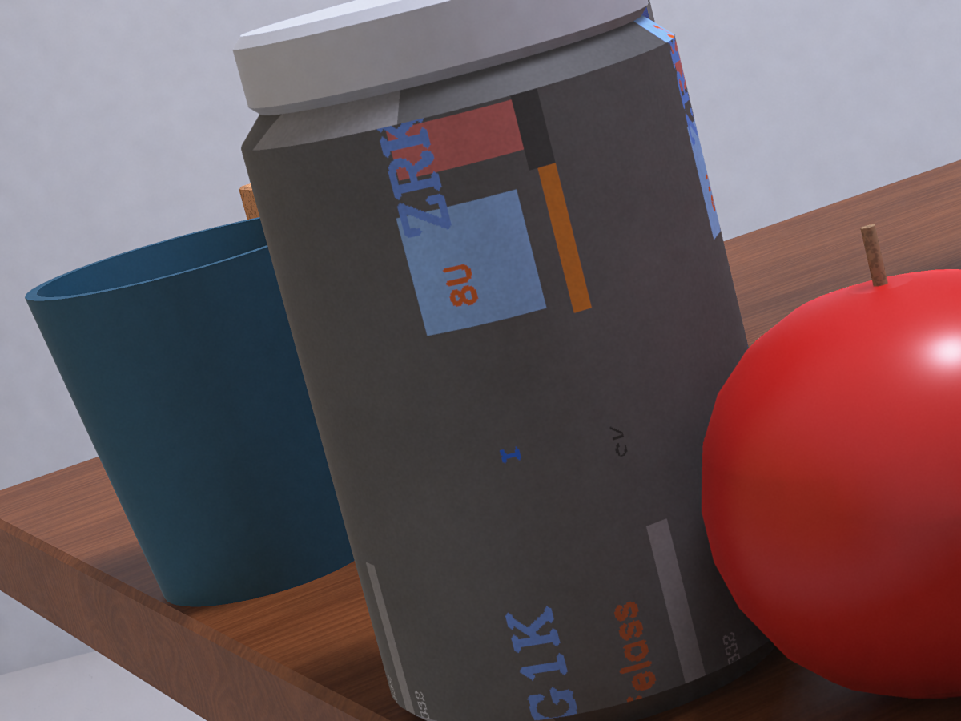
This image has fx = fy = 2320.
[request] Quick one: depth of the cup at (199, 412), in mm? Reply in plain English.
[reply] 552 millimetres, roughly.
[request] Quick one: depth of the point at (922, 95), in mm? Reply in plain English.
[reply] 2790 millimetres, roughly.
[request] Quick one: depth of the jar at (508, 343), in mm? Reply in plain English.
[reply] 403 millimetres, roughly.
